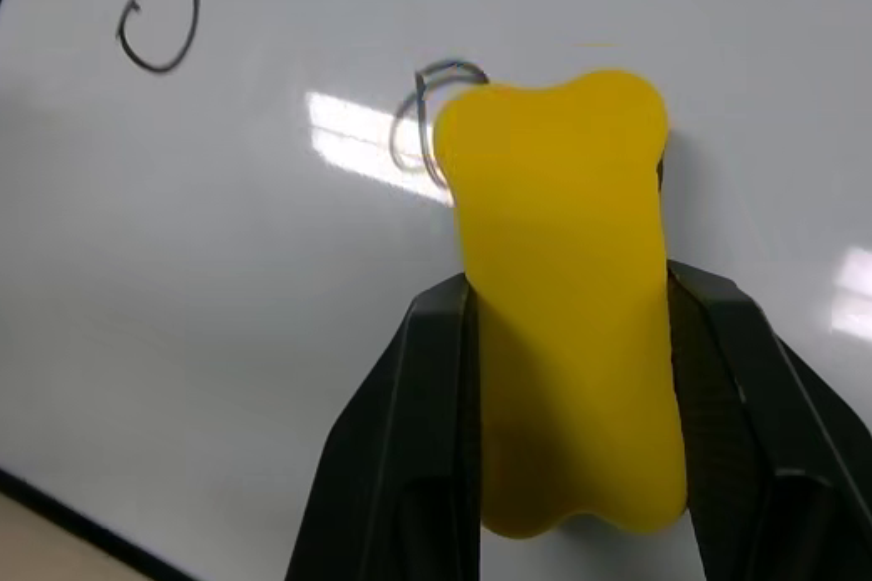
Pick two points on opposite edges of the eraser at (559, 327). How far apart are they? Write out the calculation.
Physical span ≈ 6.1 cm
Edge pixels: (547, 87), (570, 517)
Apparent span = √((570 − 547)² + (517 − 87)²) = 431 px
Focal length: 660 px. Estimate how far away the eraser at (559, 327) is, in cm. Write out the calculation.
Depth = focal length × physical span ÷ apparent span = 660 × 6.1 ÷ 431 = 9.3 cm
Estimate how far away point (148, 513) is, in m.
0.135
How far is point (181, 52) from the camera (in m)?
0.158
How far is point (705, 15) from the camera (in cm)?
11.9
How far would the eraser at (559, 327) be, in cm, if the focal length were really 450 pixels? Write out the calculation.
Depth = focal length × physical span ÷ apparent span = 450 × 6.1 ÷ 431 = 6.4 cm
